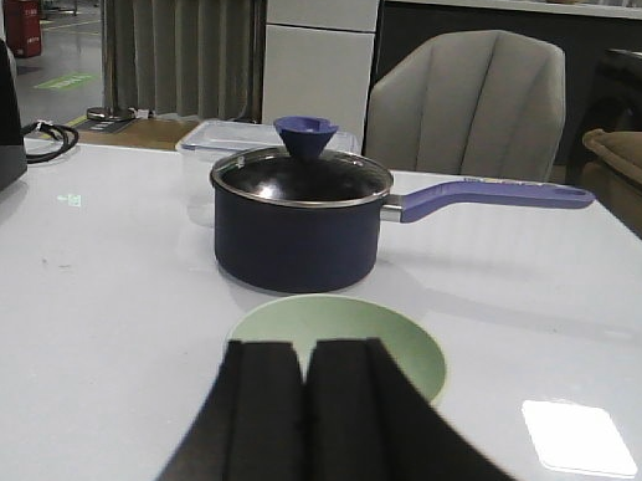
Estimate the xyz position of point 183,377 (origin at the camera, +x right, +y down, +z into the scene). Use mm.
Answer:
(-97, 95, 428)

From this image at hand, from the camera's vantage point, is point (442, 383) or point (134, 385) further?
point (134, 385)

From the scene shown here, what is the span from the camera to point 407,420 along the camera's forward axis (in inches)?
3.48

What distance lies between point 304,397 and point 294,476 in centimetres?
2.1

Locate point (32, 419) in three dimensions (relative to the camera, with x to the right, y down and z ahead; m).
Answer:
(-0.178, 0.111, 0.377)

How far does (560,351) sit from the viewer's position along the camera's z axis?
509mm

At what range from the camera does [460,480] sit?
7.6 cm

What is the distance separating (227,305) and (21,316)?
0.535ft

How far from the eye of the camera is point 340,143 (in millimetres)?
739

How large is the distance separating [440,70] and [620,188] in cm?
54.4

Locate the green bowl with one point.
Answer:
(365,334)

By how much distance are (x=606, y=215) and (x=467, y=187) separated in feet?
1.158

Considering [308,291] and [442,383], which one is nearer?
[442,383]

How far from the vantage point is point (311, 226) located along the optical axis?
0.511 m

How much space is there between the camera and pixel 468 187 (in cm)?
55.8

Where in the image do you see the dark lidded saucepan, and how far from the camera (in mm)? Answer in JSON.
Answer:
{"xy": [297, 229], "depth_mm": 511}

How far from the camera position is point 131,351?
45.0 cm

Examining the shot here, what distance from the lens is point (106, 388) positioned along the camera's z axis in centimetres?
41.0

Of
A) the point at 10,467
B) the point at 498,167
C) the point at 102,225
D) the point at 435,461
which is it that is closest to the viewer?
the point at 435,461
